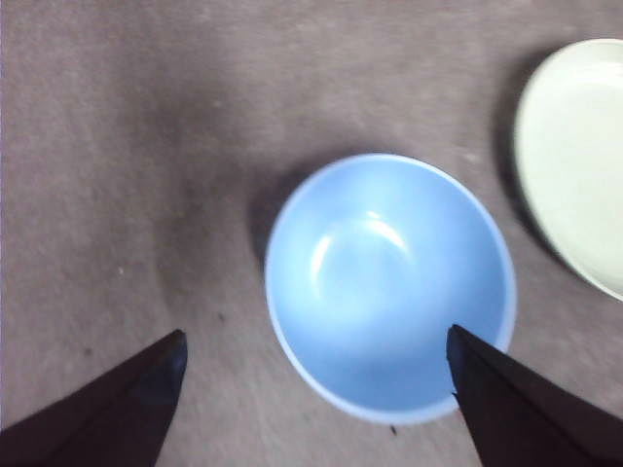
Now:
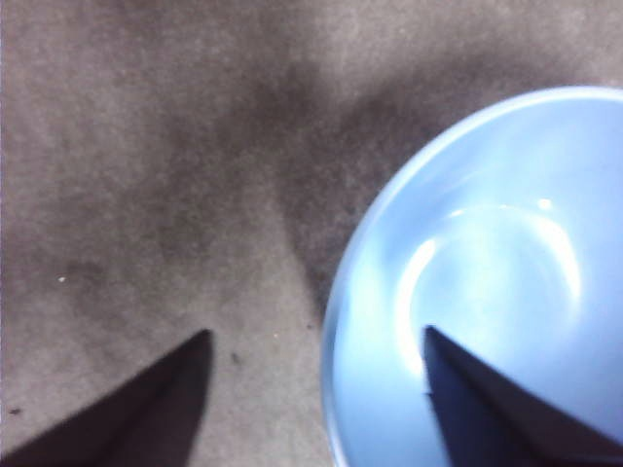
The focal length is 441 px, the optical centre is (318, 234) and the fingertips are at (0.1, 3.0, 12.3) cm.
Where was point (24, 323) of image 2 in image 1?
[97, 296]
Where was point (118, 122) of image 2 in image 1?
[154, 183]
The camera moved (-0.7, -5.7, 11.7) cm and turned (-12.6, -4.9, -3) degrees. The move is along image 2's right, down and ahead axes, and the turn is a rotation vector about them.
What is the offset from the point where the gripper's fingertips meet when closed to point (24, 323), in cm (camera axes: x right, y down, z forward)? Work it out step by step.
Match in image 1: (97, 296)
Lens distortion: small
Without the rotation = (97, 296) rotated by (12.6, 4.9, 3) degrees = (143, 188)
Shift in y = 188 - 323 = -135 px
Pixels from centre = 188 - 234 = -46 px
Depth = (focal length * move down - pixels from centre * move ahead) / shift = (441 * (-5.7) - (-46) * 11.7) / (-135) = (-2513.7 - (-538.2)) / (-135) = -1975.5 / (-135) = 14.6 cm
Right of the camera = (x - centre x) * depth / focal length = (24 - 318) * 14.6 / 441 = -9.7 cm
Down from the camera = (y - centre y) * depth / focal length = (323 - 234) * 14.6 / 441 = 2.9 cm
Offset = (right, down, depth) - fingertips = (-9.7, 2.9, 14.6) - (0.1, 3.0, 12.3) = (-9.8, -0.1, 2.3) cm
Between the fingers? no
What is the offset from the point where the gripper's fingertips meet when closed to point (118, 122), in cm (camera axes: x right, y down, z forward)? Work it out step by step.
Match in image 1: (154, 183)
Lens distortion: small
Without the rotation = (154, 183) rotated by (12.6, 4.9, 3) degrees = (194, 75)
Shift in x = 194 - 118 = 76 px
Pixels from centre = 194 - 318 = -124 px
Depth = (focal length * move right - pixels from centre * move ahead) / shift = (441 * (-0.7) - (-124) * 11.7) / 76 = (-308.7 - (-1450.8)) / 76 = 1142.1 / 76 = 15.0 cm
Right of the camera = (x - centre x) * depth / focal length = (118 - 318) * 15.0 / 441 = -6.8 cm
Down from the camera = (y - centre y) * depth / focal length = (122 - 234) * 15.0 / 441 = -3.8 cm
Offset = (right, down, depth) - fingertips = (-6.8, -3.8, 15.0) - (0.1, 3.0, 12.3) = (-6.9, -6.8, 2.7) cm
Between the fingers? no
